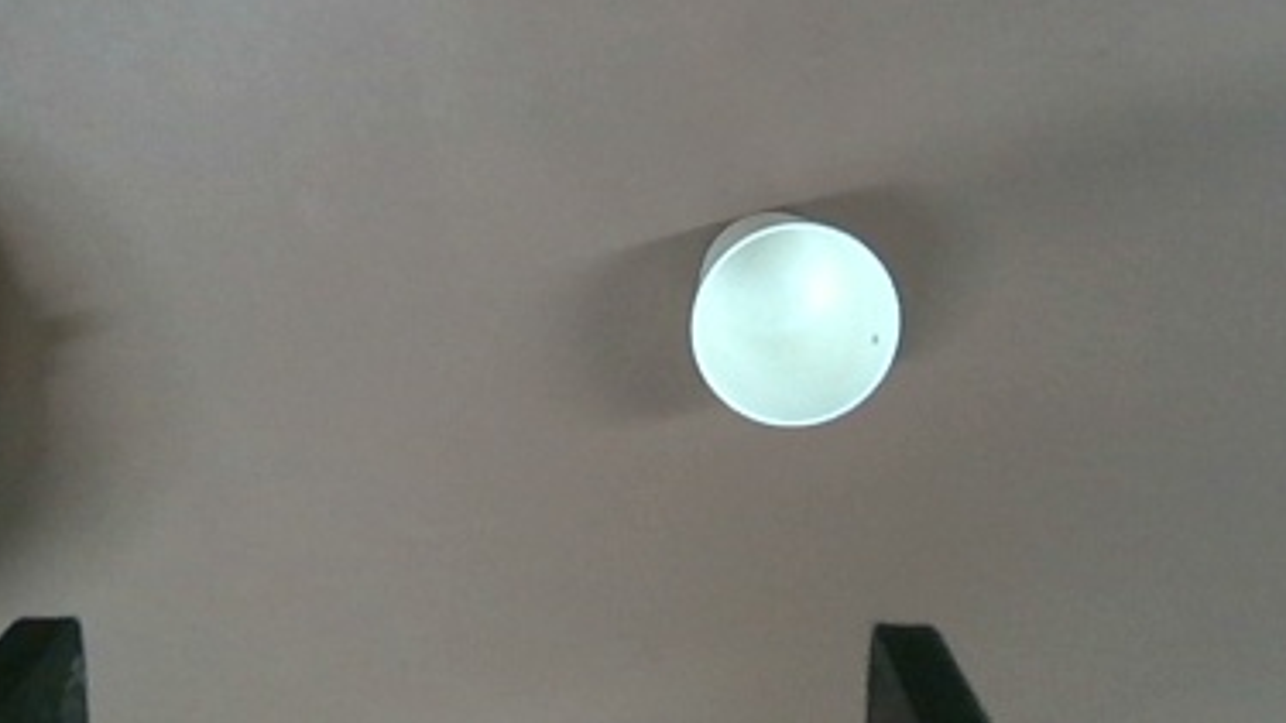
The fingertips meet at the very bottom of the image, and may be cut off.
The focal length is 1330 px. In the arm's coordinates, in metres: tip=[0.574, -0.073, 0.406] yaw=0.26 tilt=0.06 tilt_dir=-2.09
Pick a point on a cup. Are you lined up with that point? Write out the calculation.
Cup: at (797, 306)
Where the gripper would land: (576, 212)
Error right in the image ≈ 0.085 m
Error up in the image ≈ -0.027 m
Image right, in the arm's axes = (cos(yaw), sin(yaw)) = (cos(0.26), sin(0.26)) = (0.966, 0.257)
Image up, in the arm's axes = (-sin(yaw), cos(yaw)) = (-0.257, 0.966)
Move = error right · image right + error up · image up = 0.085 · (0.966, 0.257) + (-0.027) · (-0.257, 0.966) = (0.089, -0.004) m
Goal = tip + move = (0.574, -0.073) + (0.089, -0.004) = (0.663, -0.077) m
Distance to move = √(0.089² + (-0.004)²) = 0.089 m
Lined up (within 0.02 m)? 0.089 ≥ 0.02, so no
